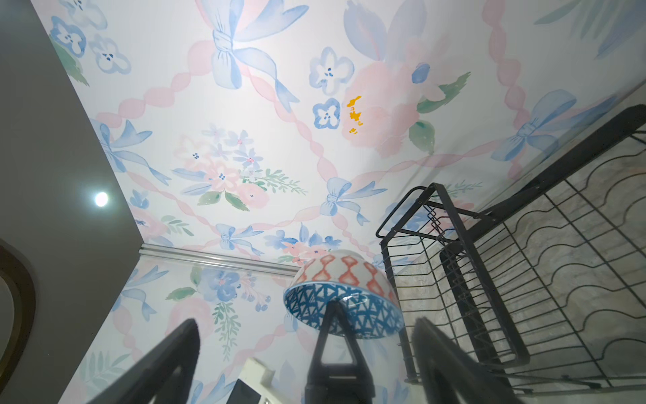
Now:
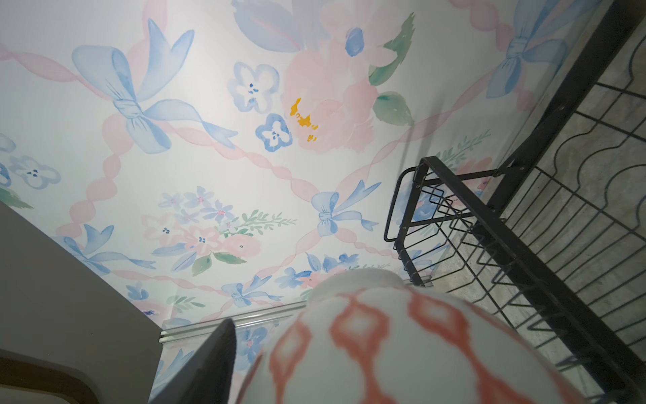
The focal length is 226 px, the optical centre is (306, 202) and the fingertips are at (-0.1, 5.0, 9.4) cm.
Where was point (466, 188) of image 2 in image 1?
[458, 216]
